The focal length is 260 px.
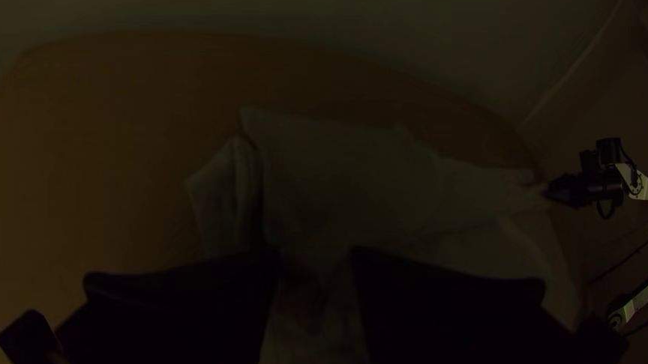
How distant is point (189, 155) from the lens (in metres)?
0.171

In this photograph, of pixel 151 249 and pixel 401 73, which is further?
pixel 401 73

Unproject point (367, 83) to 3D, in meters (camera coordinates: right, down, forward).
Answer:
(0.064, -0.143, 0.353)

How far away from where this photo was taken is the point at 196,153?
6.87 inches

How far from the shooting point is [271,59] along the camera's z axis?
0.951ft

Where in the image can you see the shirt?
(347, 173)

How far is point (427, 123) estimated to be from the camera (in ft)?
1.191

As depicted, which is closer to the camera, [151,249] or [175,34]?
[151,249]

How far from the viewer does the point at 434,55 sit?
46.4 centimetres

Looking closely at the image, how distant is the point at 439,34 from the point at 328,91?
0.317 meters

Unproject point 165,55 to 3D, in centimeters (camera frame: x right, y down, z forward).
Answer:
(-17.5, -14.3, 22.3)

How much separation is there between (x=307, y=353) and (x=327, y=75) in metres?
0.308

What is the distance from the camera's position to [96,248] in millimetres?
106

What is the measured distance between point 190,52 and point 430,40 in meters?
0.427

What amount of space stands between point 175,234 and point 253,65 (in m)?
0.211

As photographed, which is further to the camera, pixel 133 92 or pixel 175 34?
pixel 175 34

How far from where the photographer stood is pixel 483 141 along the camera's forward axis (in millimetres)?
452

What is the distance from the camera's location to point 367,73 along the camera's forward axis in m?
0.375
